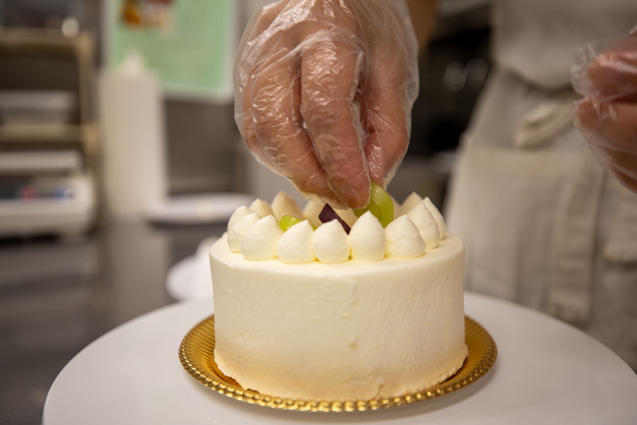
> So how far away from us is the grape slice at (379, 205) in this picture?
About 42.7 centimeters from the camera.
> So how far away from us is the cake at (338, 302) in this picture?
About 38.1 centimeters from the camera.
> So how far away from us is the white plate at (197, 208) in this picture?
About 98.1 centimeters from the camera.
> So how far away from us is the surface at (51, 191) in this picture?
About 86.1 centimeters from the camera.
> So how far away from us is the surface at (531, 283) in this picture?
About 62.2 centimeters from the camera.
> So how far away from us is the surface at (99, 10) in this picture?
About 109.7 centimeters from the camera.
